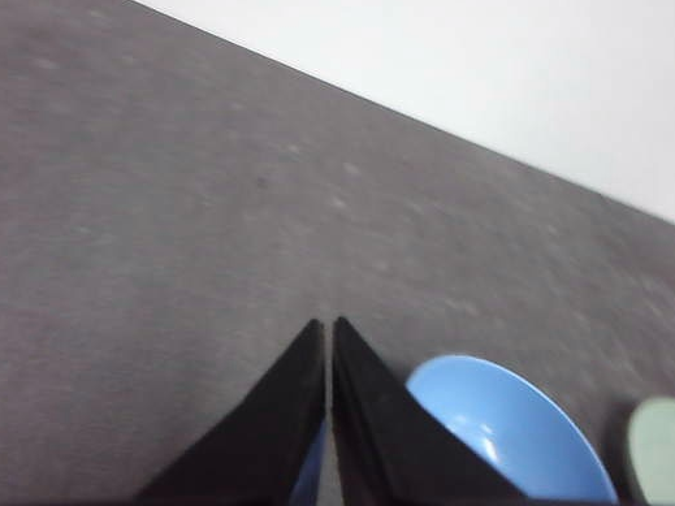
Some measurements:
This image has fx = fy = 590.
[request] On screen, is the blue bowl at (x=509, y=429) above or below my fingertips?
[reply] Below
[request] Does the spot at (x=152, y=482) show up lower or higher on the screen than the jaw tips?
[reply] Lower
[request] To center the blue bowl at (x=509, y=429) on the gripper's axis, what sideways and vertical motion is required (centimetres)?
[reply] Right by 11.3 centimetres, down by 20.1 centimetres
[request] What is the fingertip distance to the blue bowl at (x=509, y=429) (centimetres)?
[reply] Approximately 30.2 centimetres
